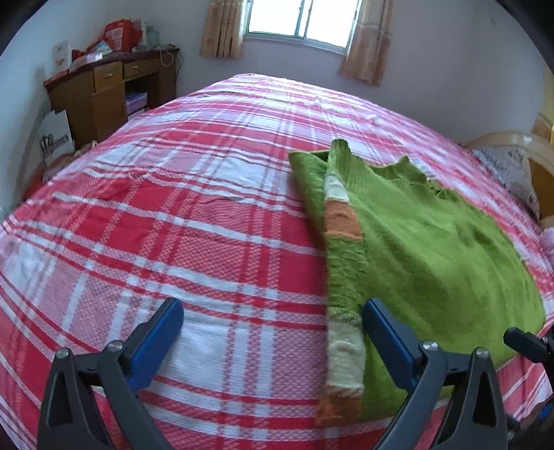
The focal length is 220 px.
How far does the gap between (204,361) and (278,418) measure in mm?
48

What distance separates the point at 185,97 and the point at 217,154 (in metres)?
0.387

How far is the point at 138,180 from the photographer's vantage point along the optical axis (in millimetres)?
166

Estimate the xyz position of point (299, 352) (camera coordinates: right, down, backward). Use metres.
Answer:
(0.013, 0.069, -0.104)

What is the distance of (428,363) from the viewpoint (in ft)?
0.170

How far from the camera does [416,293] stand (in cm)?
11.8

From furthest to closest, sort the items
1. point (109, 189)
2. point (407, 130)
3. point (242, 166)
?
1. point (407, 130)
2. point (242, 166)
3. point (109, 189)

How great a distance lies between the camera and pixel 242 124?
1.001 ft

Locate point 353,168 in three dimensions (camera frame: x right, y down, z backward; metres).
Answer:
(0.084, -0.063, -0.225)

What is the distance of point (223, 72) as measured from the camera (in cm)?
164.7

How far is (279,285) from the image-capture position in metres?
0.134

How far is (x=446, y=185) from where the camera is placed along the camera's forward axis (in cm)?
34.6

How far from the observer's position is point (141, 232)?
0.132 meters

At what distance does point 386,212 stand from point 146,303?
0.208 metres

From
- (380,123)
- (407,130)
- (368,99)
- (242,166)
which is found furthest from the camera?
(368,99)

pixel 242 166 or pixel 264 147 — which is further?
pixel 264 147

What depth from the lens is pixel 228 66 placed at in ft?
5.279

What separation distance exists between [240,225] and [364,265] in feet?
0.299

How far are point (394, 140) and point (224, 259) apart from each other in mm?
505

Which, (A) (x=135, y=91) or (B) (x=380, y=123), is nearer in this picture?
(B) (x=380, y=123)

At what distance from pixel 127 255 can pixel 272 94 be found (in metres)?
0.618

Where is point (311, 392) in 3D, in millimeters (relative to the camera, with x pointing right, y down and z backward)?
(19, 86, -88)

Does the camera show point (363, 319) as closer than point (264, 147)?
Yes
